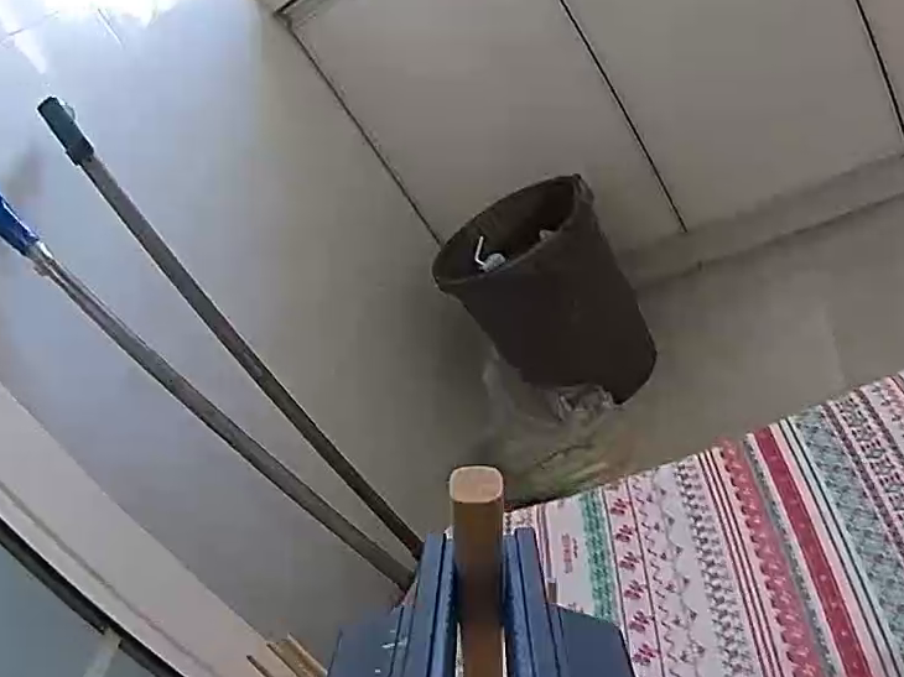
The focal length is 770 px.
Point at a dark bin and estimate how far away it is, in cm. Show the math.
Position in the image: (559, 310)
Endpoints: (484, 332), (623, 273)
Span in the image = sqrt((623 - 484)^2 + (332 - 273)^2) = 151 px
Physical span: about 21.7 cm
Distance = focal length * physical span / span in the image = 770 * 21.7 / 151 = 110.7 cm
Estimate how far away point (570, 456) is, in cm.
107.4
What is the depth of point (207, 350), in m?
0.812
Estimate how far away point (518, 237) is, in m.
1.198
